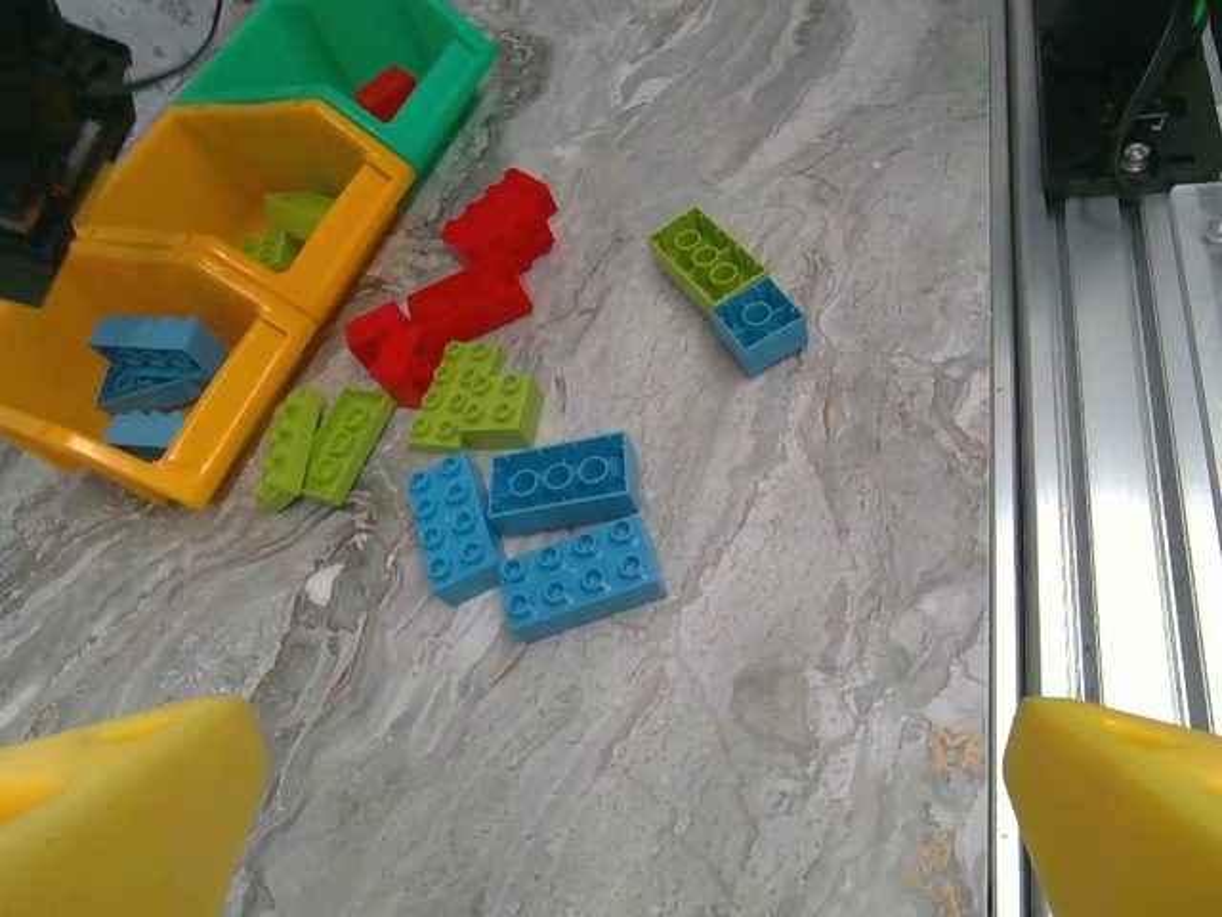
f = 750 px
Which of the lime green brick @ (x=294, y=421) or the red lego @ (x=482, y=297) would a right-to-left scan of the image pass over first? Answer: The red lego.
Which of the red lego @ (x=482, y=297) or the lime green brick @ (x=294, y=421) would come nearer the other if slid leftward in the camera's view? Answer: The red lego.
